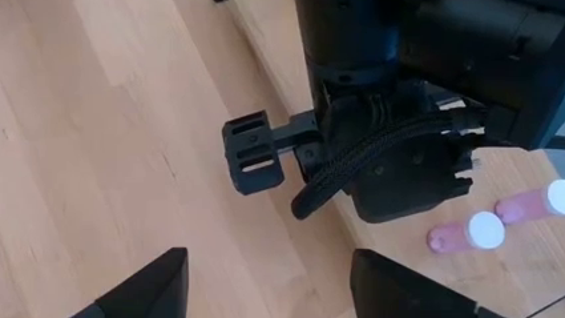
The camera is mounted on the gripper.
In the left-right direction, the white cap at pixel x=484, y=226 is displaced from the claw by 16.9 cm to the right.
To be level with the white cap at pixel x=484, y=226, the gripper must still advance 17.7 cm.
